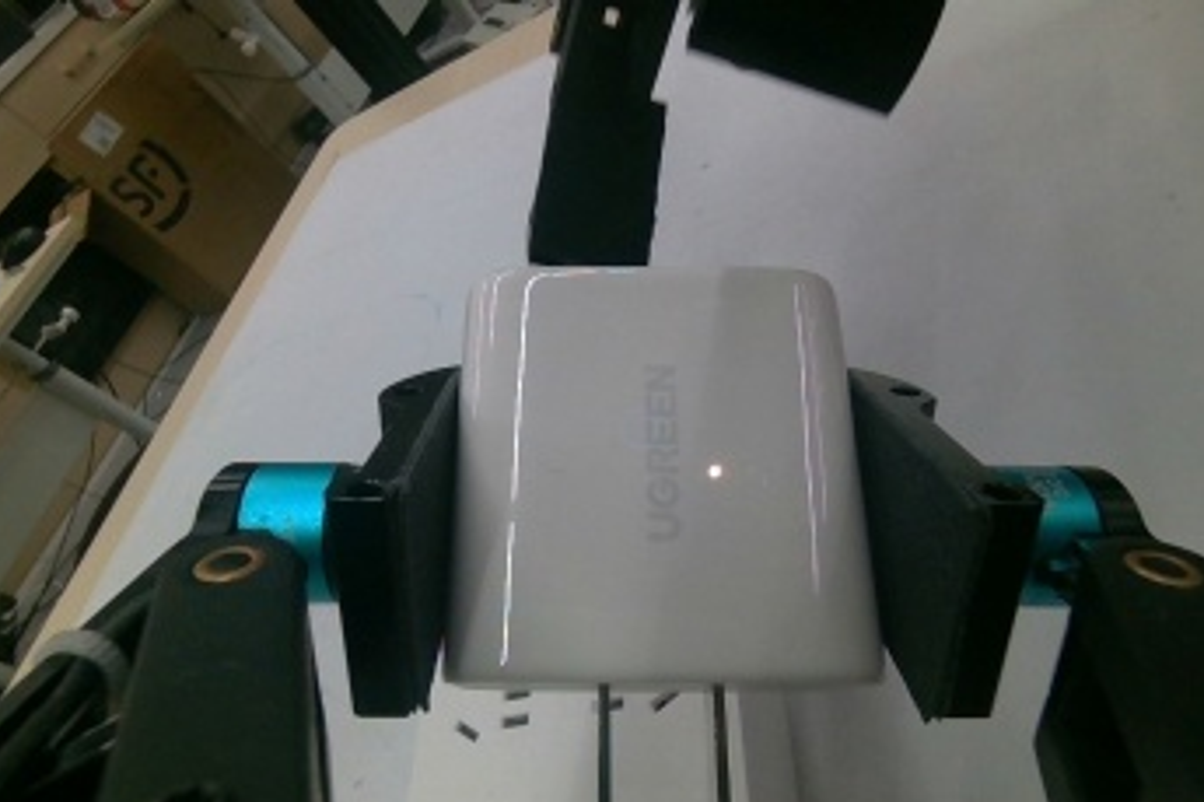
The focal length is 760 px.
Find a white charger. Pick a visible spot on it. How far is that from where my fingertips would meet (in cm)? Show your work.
Where the fingertips would meet: pixel (649, 433), depth: about 11.2 cm
White charger: pixel (659, 565), depth: about 8.0 cm
Ahead = object depth - fingertip depth = 8.0 - 11.2 = -3.2 cm
Right of the fingertips: about -0.2 cm
Down from the fingertips: about 1.3 cm
Total distance = sqrt(ahead^2 + right^2 + down^2) = sqrt((-3.2)^2 + (-0.2)^2 + 1.3^2) = 3.5 cm
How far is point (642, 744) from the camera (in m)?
0.161
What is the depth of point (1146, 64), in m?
0.226
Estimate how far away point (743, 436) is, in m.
0.083
